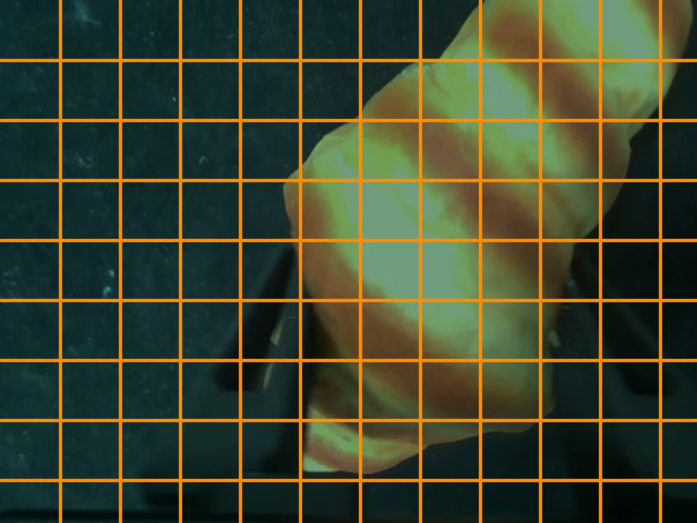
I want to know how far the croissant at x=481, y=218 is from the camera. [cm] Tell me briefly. Roughly 9.5cm.
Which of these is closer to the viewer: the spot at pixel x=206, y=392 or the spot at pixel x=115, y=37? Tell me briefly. The spot at pixel x=206, y=392 is closer.
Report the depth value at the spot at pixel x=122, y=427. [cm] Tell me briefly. It's roughly 16.8cm from the lens.
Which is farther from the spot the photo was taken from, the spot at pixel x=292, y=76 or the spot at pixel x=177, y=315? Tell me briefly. The spot at pixel x=177, y=315 is the more distant one.
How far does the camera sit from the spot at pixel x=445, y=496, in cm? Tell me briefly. 15.5cm or so.
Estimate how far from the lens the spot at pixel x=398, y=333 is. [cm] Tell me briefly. About 9.8cm.
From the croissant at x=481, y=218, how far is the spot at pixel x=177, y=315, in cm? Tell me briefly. Around 10.2cm.
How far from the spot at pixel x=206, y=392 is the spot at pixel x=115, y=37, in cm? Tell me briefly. Best guess: 9.6cm.
